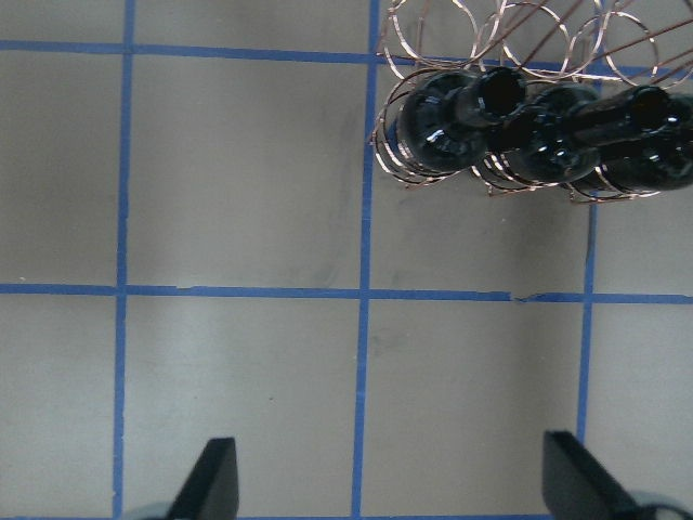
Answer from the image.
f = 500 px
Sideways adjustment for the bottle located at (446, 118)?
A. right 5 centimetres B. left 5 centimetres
A
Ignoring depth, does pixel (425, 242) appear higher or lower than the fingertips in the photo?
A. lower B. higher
B
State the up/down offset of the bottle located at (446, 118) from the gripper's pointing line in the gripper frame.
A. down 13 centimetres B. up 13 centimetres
B
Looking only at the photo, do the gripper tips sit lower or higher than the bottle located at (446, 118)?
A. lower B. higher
A
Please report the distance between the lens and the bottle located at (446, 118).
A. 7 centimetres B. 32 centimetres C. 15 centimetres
B
